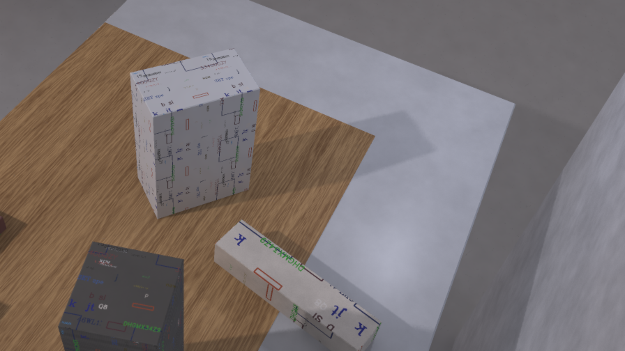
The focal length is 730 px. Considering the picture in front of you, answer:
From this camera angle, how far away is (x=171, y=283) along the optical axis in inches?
21.54

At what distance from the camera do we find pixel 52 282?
75.3 centimetres

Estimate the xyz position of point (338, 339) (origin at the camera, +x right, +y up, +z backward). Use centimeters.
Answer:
(2.6, -16.2, -72.2)

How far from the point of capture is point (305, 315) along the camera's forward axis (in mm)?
736

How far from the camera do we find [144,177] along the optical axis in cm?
81.3

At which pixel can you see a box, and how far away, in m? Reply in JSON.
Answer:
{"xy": [194, 130], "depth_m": 0.733}

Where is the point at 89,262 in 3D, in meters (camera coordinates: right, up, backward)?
(-0.167, -0.065, -0.549)

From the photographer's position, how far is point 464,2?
223.9 centimetres

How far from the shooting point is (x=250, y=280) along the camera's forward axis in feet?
2.511

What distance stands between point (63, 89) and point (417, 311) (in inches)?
20.19

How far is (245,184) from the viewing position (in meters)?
0.849

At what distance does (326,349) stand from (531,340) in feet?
0.793

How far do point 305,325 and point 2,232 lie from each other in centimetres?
33.6

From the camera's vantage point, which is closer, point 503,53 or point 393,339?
point 393,339

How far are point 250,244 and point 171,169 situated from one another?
0.114m

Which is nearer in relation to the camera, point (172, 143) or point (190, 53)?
point (172, 143)

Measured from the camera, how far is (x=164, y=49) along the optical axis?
3.253 ft

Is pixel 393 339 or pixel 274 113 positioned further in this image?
pixel 274 113
